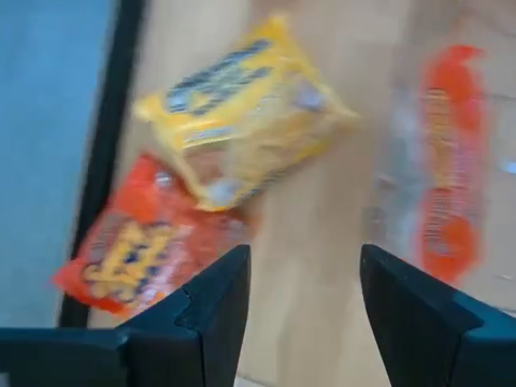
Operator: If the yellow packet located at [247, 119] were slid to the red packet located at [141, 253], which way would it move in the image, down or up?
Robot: down
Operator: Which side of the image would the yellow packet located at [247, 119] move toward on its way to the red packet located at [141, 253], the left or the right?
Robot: left
